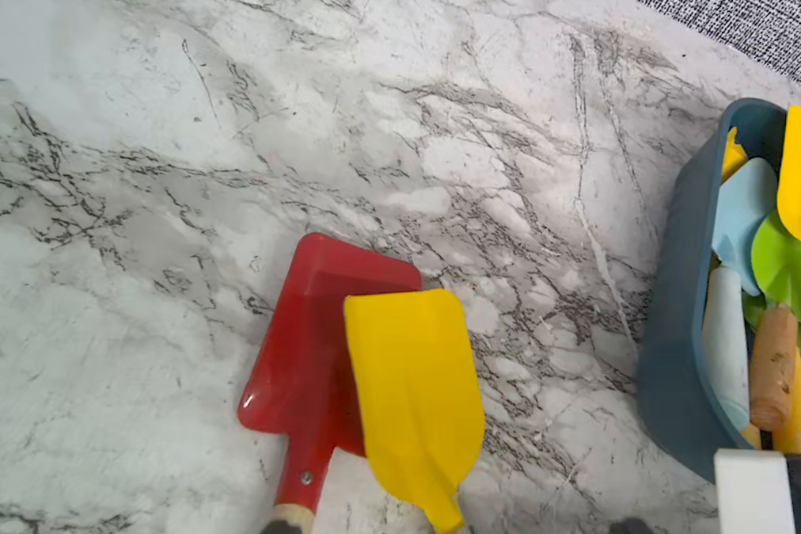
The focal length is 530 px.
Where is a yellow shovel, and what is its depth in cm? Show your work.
Pixel: (406, 330)
Edge pixels: (374, 474), (477, 457)
Size in the image = sqrt((477 - 374)**2 + (474 - 457)**2) = 104 px
Actual size ~ 4.4 cm
Depth = focal length * actual size / size in the image = 530 * 4.4 / 104 = 22.4 cm
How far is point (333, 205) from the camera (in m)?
0.287
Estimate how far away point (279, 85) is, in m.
0.307
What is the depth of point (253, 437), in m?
0.228
